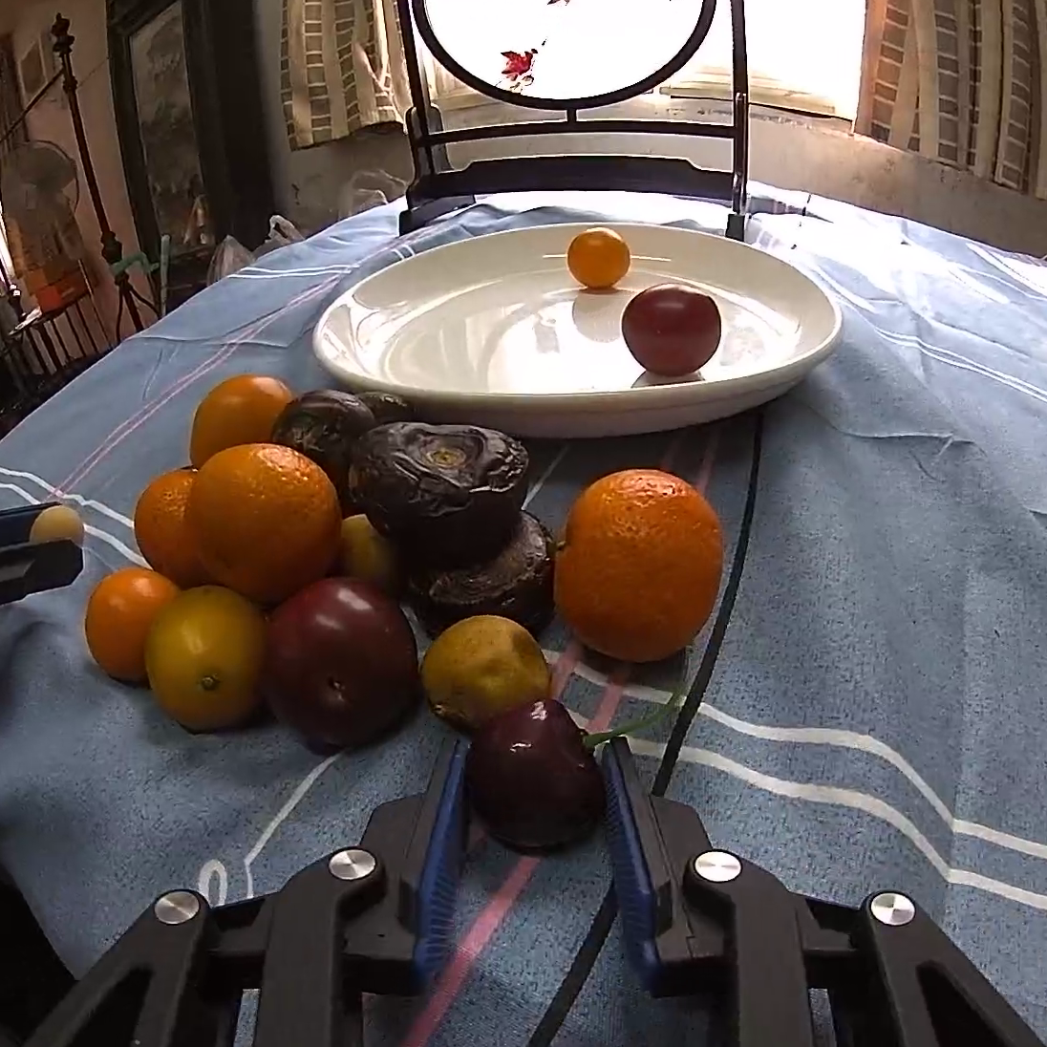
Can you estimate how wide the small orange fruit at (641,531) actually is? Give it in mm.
about 36 mm
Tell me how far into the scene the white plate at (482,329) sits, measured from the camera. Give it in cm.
about 28.8 cm
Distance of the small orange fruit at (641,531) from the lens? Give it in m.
about 0.124 m
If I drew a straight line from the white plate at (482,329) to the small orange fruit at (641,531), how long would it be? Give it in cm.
about 21.6 cm
